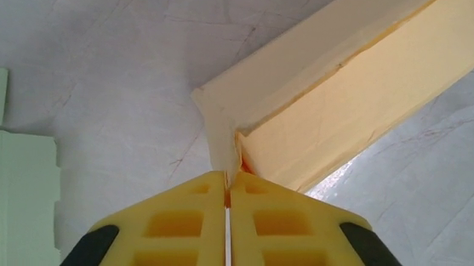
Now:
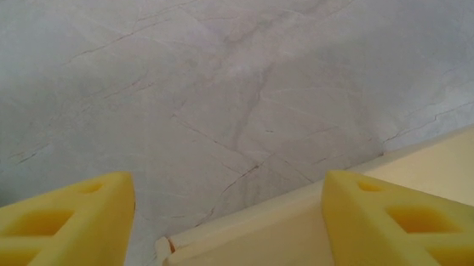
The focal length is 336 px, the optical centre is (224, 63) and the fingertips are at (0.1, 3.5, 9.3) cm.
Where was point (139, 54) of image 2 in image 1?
out of view
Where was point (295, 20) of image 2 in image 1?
out of view
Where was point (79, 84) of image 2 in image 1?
[71, 25]
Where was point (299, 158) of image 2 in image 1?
[289, 6]
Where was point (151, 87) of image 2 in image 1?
[134, 0]
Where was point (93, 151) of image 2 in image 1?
[114, 74]
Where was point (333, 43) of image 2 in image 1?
out of view
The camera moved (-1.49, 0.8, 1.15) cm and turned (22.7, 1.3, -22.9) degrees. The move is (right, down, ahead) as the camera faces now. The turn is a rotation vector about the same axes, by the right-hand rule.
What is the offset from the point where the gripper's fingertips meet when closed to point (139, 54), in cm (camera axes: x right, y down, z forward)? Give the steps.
Match in image 1: out of view, so can't triangulate
Estimated depth ≈ 21.1 cm
Right of the camera = (x - centre x) × depth / focal length = (139 - 224) × 21.1 / 336 = -5.3 cm
Down from the camera = (y - centre y) × depth / focal length = (54 - 63) × 21.1 / 336 = -0.6 cm
From the fingertips = (right, down, depth) - fingertips = (-5.3, -0.6, 21.1) - (0.1, 3.5, 9.3) = (-5.4, -4.1, 11.8) cm
If I closed now, would that point be between the fingertips? no
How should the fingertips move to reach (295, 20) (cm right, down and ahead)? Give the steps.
Match in image 1: out of view, so can't triangulate
Estimated depth ≈ 24.4 cm
Right of the camera = (x - centre x) × depth / focal length = (295 - 224) × 24.4 / 336 = 5.2 cm
Down from the camera = (y - centre y) × depth / focal length = (20 - 63) × 24.4 / 336 = -3.1 cm
From the fingertips = (right, down, depth) - fingertips = (5.2, -3.1, 24.4) - (0.1, 3.5, 9.3) = (5.1, -6.6, 15.1) cm
If I closed now, would that point be between the fingertips? no
